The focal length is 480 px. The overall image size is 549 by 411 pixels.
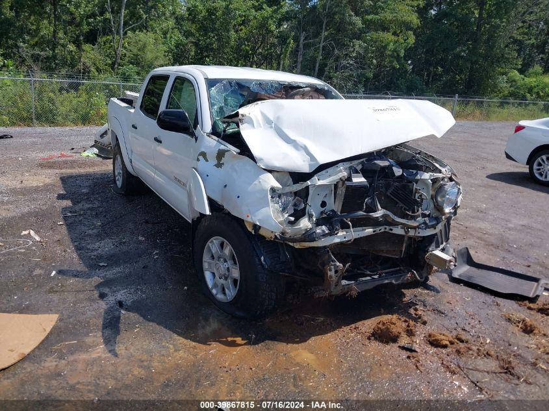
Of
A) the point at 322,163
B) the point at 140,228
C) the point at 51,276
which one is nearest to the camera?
the point at 322,163

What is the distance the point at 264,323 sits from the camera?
13.4ft

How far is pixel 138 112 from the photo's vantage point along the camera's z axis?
6.27 meters

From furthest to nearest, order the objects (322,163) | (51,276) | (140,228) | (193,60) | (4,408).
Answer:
1. (193,60)
2. (140,228)
3. (51,276)
4. (322,163)
5. (4,408)

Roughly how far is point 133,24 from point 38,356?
26.9 metres

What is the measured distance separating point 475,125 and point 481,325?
19592 millimetres

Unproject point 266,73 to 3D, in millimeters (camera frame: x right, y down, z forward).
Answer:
(-100, -1568, 5652)

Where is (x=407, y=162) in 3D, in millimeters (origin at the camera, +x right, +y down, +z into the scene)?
(1223, -396, 4387)

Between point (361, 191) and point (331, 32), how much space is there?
27084mm

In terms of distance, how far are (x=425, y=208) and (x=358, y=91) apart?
25096 mm

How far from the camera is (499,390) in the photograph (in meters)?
3.34

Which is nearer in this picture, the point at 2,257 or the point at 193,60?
the point at 2,257

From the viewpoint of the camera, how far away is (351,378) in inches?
135

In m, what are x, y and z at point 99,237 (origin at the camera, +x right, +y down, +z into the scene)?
(-2.15, 0.39, 5.84)

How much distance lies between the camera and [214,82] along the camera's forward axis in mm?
5043

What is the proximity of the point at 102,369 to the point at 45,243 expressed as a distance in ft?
8.88

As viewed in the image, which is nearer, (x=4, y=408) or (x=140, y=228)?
(x=4, y=408)

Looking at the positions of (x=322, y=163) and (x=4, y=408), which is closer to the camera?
(x=4, y=408)

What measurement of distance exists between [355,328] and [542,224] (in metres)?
4.71

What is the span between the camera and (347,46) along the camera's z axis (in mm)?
29484

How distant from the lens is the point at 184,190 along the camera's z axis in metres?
4.89

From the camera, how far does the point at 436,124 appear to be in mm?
4605

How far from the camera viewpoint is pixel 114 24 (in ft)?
87.6
